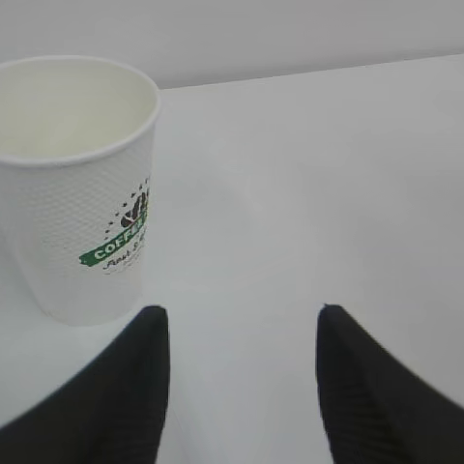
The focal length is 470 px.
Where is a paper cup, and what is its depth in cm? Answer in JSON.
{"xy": [71, 193], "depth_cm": 17.9}
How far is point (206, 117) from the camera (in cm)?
42.2
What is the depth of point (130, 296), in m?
0.255
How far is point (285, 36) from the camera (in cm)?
49.7
